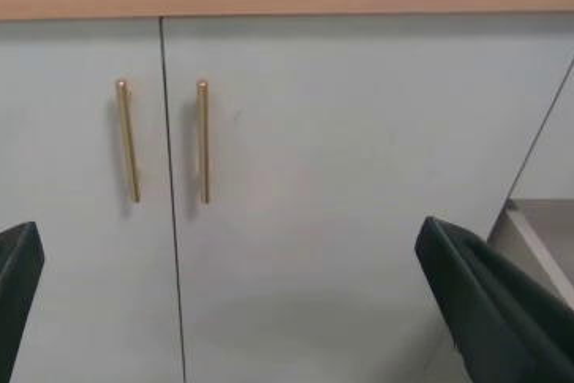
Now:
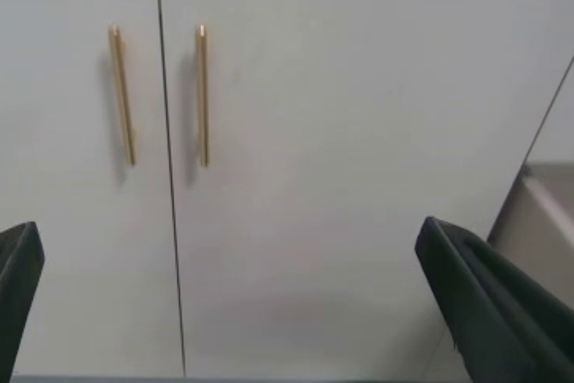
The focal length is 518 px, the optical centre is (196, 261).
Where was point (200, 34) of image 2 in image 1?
[201, 87]
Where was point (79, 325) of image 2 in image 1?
[85, 343]
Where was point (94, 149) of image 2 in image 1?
[100, 185]
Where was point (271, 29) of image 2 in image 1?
[268, 78]
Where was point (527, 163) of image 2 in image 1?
[512, 197]
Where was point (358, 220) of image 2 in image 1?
[351, 249]
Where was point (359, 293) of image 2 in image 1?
[353, 315]
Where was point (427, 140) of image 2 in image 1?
[417, 177]
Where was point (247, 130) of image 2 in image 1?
[246, 168]
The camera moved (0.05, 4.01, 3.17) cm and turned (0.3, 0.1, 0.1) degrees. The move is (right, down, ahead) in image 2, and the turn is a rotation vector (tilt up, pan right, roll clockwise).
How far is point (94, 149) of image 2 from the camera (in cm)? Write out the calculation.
In image 1: (100, 185)
Lens distortion: small
With the camera's turn undone = (100, 185) rotated by (-0.3, -0.1, -0.1) degrees = (99, 188)
Parallax in y = 188 - 149 = 39 px
Pixels from centre = 188 - 261 = -73 px
Depth = (focal length * move down - pixels from centre * move ahead) / parallax = (518 * 4.01 - (-73) * 3.17) / 39 = (2077.18 - (-231.41)) / 39 = 2308.59 / 39 = 59.2 cm
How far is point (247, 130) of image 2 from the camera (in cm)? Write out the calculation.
In image 1: (246, 168)
Lens distortion: small
With the camera's turn undone = (246, 168) rotated by (-0.3, -0.1, -0.1) degrees = (245, 171)
Parallax in y = 171 - 130 = 41 px
Pixels from centre = 171 - 261 = -90 px
Depth = (focal length * move down - pixels from centre * move ahead) / parallax = (518 * 4.01 - (-90) * 3.17) / 41 = (2077.18 - (-285.3)) / 41 = 2362.48 / 41 = 57.6 cm
